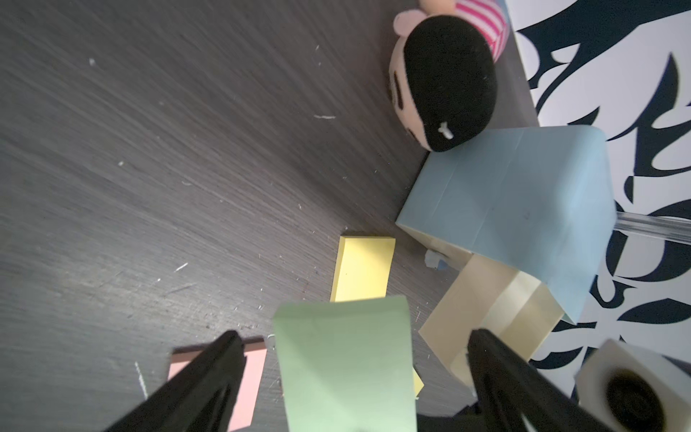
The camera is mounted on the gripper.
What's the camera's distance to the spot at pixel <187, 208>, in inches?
Somewhere near 7.4 inches.

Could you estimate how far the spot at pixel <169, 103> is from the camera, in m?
It's 0.171 meters away.

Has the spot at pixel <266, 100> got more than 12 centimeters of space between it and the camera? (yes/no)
Yes

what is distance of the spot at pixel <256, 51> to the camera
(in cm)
Looks like 19.5 centimeters.

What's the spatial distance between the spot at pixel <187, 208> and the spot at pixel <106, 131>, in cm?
That's roughly 6.5 centimeters.

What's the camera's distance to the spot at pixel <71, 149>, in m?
Depth: 0.149 meters.

